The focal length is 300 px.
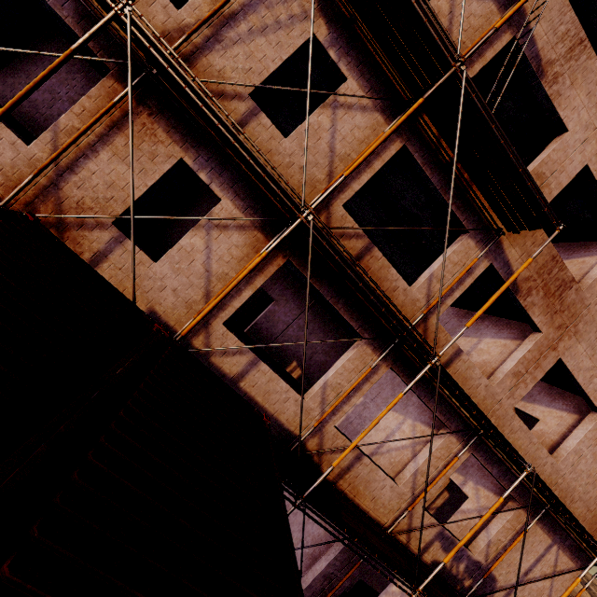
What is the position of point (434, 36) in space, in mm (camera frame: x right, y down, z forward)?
(2432, -4688, 5348)

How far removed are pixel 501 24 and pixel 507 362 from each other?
8.25 metres

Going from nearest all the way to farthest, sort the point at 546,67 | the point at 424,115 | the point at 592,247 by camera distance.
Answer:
the point at 424,115
the point at 546,67
the point at 592,247

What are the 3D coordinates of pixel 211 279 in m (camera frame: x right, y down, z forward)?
(-1.99, -0.44, 6.80)

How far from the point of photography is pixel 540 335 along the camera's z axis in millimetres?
8914

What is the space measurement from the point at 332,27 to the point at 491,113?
12.9ft

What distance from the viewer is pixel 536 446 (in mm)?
9438

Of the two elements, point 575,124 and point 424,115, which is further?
point 575,124

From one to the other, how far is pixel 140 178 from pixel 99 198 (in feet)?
2.99

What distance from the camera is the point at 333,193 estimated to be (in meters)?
7.10

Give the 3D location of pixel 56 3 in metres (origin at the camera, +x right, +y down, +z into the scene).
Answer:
(-4.53, -5.53, 5.59)

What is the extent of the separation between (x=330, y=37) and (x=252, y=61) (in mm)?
1865

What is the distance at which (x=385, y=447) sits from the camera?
10.5m

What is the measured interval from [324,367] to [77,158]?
13.5m

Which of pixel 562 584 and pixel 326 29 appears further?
pixel 562 584

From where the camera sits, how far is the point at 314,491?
22.5 feet

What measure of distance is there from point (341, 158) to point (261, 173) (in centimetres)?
283

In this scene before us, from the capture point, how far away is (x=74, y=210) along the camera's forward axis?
20.0 feet

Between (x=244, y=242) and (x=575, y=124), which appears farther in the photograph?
(x=575, y=124)

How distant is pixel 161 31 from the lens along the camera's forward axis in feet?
19.6

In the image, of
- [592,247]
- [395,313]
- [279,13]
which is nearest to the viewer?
[395,313]

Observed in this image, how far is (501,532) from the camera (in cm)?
962

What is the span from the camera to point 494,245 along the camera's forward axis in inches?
322
